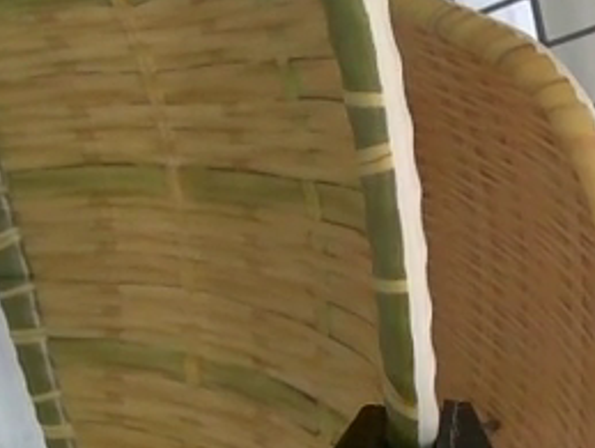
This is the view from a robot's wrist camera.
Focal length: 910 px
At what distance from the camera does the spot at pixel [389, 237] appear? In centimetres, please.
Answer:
About 12.0 cm from the camera.
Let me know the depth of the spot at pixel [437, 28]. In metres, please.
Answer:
Depth: 0.272 m.
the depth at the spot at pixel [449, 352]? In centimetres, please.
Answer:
That's 33.3 cm.
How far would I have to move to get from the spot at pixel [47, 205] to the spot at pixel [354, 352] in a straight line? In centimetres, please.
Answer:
Best guess: 9.5 cm.
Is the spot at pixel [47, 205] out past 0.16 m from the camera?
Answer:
Yes.
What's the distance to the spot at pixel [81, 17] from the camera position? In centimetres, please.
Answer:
20.7 cm from the camera.
